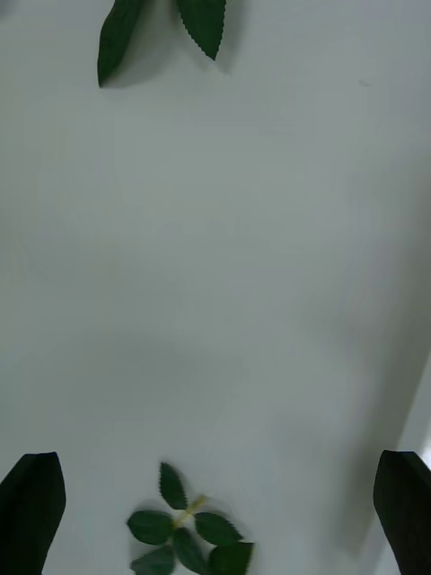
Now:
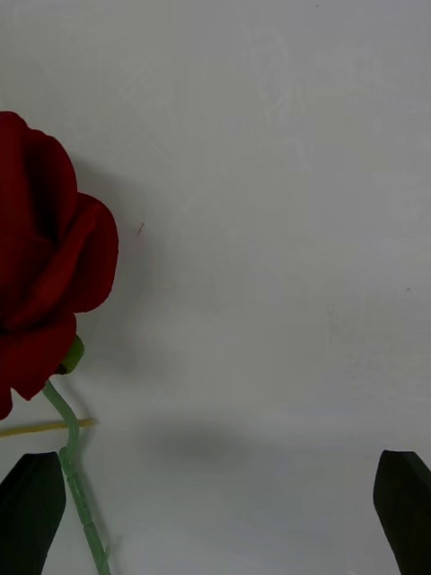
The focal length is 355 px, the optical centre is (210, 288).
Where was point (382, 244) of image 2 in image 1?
[85, 300]
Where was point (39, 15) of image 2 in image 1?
out of view
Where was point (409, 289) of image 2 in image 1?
[97, 324]
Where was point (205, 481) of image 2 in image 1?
[18, 387]
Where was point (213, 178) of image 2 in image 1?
[23, 252]
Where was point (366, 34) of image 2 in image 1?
[77, 211]
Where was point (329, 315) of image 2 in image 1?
[65, 325]
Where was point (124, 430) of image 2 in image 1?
out of view
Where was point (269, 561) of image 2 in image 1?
[44, 441]
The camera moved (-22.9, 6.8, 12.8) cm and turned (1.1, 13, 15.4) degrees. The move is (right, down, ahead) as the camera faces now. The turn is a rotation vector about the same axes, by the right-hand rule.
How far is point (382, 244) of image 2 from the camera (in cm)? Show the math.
In image 1: (85, 300)
Lens distortion: small
Without the rotation = (85, 300) rotated by (-1.1, -13, -15.4) degrees = (-5, 357)
Shift in x = -5 − 382 = -387 px
Pixels from centre = -5 − 210 = -215 px
Depth = (focal length × move right − pixels from centre × move ahead) ÷ shift = (355 × (-22.9) − (-215) × 12.8) ÷ (-387) = (-8129.5 − (-2752)) ÷ (-387) = -5377.5 ÷ (-387) = 13.9 cm
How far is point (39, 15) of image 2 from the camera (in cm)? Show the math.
In image 1: out of view, so can't triangulate
Estimated depth ≈ 11.9 cm
